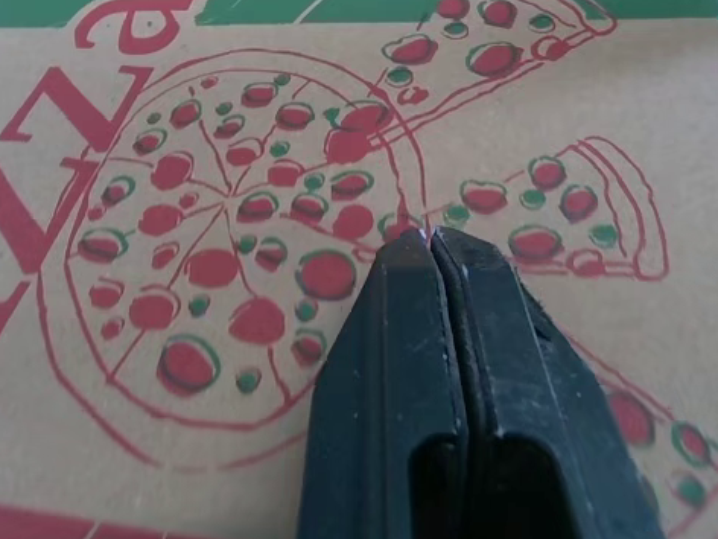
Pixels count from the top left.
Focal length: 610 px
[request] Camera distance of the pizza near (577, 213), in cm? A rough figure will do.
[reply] 11 cm.
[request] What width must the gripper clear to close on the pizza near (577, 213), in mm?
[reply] 36 mm.
